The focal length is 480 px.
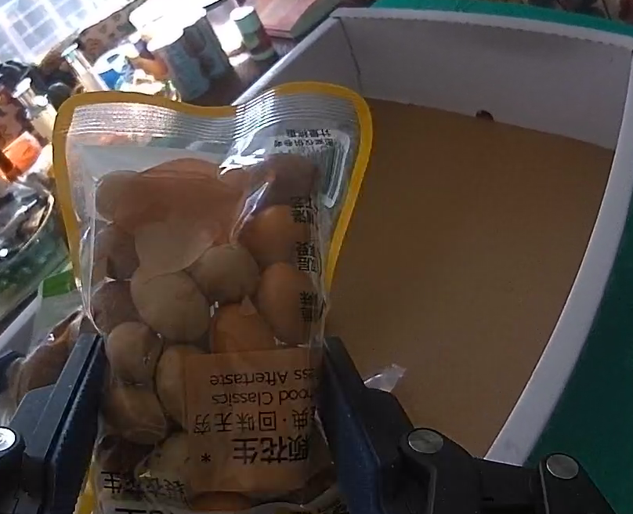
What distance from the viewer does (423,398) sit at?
292 mm

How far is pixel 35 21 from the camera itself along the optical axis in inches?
90.98

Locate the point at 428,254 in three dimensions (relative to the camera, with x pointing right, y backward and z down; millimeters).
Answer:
(86, -361, -1)

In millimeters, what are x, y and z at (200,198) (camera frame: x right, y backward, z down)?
(-26, -106, -13)

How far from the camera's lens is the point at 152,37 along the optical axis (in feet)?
2.477

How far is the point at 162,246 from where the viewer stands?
0.337ft

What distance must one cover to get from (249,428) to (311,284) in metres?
0.033

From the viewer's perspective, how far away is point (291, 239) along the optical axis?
0.107m

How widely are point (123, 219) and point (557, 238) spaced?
0.321m

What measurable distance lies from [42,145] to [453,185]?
0.830 m

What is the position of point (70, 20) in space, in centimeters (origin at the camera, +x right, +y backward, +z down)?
(-150.0, -248.9, -150.4)

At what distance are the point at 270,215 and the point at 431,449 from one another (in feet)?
0.197

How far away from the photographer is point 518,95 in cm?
38.9

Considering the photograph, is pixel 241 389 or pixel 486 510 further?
pixel 241 389

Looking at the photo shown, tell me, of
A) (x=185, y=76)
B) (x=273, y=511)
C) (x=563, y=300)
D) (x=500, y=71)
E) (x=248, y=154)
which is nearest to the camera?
(x=273, y=511)

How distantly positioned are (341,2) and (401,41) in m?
0.583

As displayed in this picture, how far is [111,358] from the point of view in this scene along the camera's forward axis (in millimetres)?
97

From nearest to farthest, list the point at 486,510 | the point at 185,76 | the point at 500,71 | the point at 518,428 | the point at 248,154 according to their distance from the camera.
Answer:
the point at 486,510, the point at 248,154, the point at 518,428, the point at 500,71, the point at 185,76

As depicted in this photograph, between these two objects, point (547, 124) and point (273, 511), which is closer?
point (273, 511)

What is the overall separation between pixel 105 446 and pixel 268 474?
0.120ft

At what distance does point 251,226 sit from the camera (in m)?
0.105

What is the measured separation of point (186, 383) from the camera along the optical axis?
0.095 m
